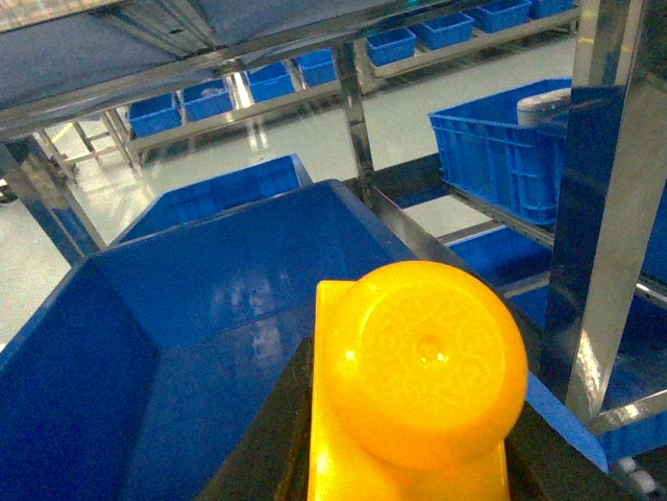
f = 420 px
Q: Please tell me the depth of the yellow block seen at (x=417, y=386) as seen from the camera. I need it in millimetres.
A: 60 millimeters.
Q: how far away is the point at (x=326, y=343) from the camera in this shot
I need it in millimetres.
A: 66 millimeters.
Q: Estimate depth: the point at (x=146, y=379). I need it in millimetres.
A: 546 millimeters.
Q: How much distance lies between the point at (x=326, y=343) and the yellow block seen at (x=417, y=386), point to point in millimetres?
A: 15 millimeters.
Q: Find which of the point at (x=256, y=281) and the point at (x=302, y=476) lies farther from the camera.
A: The point at (x=256, y=281).
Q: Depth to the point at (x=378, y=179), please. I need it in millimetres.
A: 1029 millimeters.
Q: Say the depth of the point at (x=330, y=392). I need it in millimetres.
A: 63 millimeters.
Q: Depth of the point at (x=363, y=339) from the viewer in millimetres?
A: 62 millimeters.
